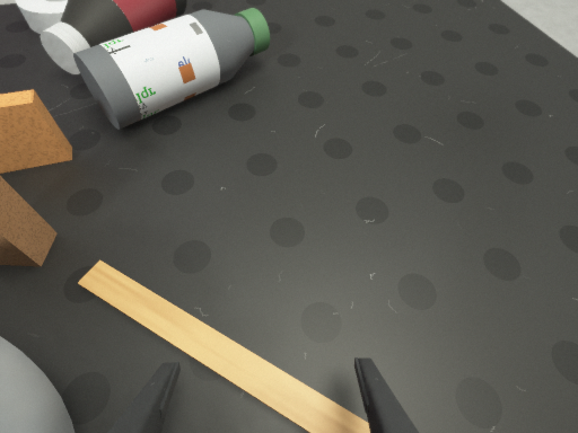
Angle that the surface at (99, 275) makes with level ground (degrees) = 0 deg
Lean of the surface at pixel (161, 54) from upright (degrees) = 50 deg
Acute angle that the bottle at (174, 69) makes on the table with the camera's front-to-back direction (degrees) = 46 deg
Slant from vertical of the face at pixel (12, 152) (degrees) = 0 deg
